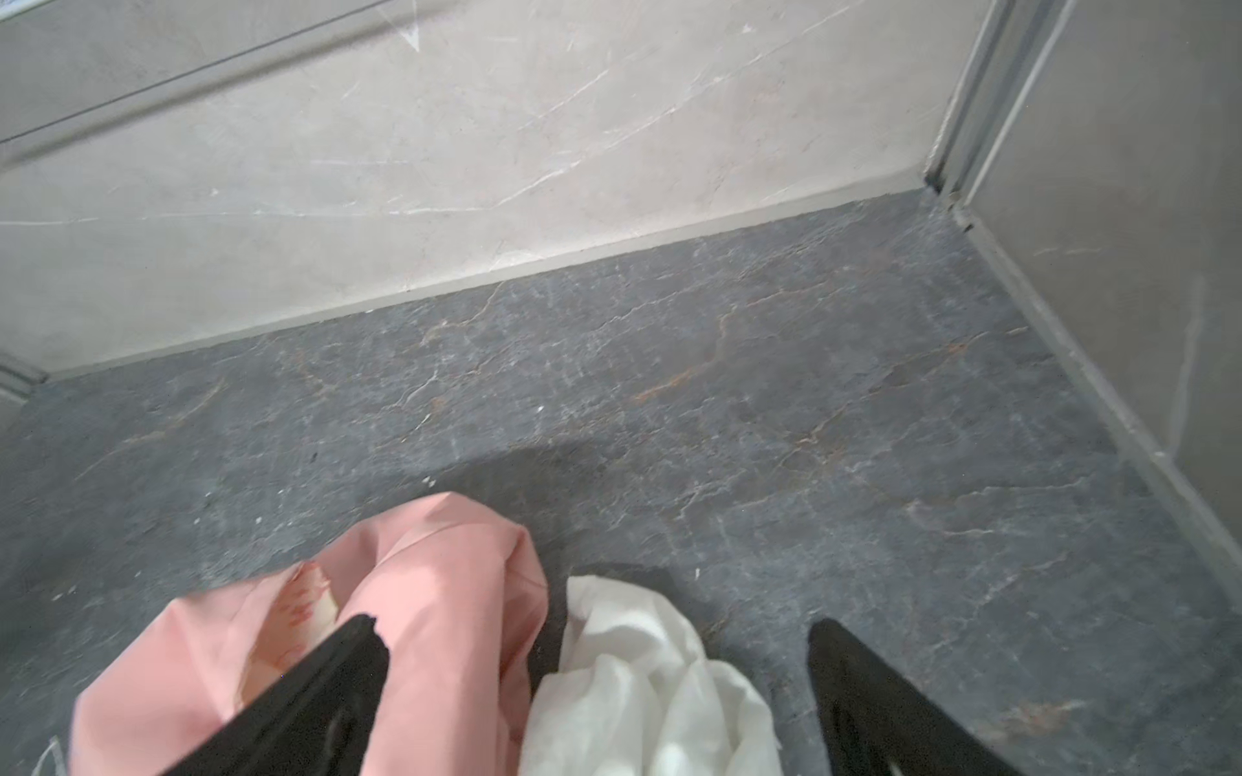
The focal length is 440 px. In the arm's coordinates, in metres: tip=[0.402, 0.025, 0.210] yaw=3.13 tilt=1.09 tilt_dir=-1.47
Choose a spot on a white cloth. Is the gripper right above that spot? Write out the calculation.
White cloth: pixel (640, 709)
Going straight down, the gripper lands at: (658, 679)
Offset right in the image ≈ -0.008 m
Offset up in the image ≈ -0.012 m
Image right, in the arm's axes = (cos(yaw), sin(yaw)) = (cos(3.13), sin(3.13)) = (-1.000, 0.012)
Image up, in the arm's axes = (-sin(yaw), cos(yaw)) = (-0.012, -1.000)
Move = offset right · image right + offset up · image up = -0.008 · (-1.000, 0.012) + (-0.012) · (-0.012, -1.000) = (0.008, 0.012) m
New position = tip + move = (0.402, 0.025) + (0.008, 0.012) = (0.410, 0.037) m
Distance to move = √(0.008² + 0.012²) = 0.014 m
Lined up (within 0.02 m)? 0.014 < 0.02, so yes
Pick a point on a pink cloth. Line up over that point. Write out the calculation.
Pink cloth: pixel (437, 567)
Going straight down, the gripper lands at: (658, 679)
Offset right in the image ≈ -0.094 m
Offset up in the image ≈ 0.041 m
Image right, in the arm's axes = (cos(yaw), sin(yaw)) = (cos(3.13), sin(3.13)) = (-1.000, 0.012)
Image up, in the arm's axes = (-sin(yaw), cos(yaw)) = (-0.012, -1.000)
Move = offset right · image right + offset up · image up = -0.094 · (-1.000, 0.012) + 0.041 · (-0.012, -1.000) = (0.094, -0.042) m
New position = tip + move = (0.402, 0.025) + (0.094, -0.042) = (0.496, -0.017) m
Distance to move = √(0.094² + (-0.042)²) = 0.103 m
Lined up already (within 0.02 m)? 0.103 ≥ 0.02, so no
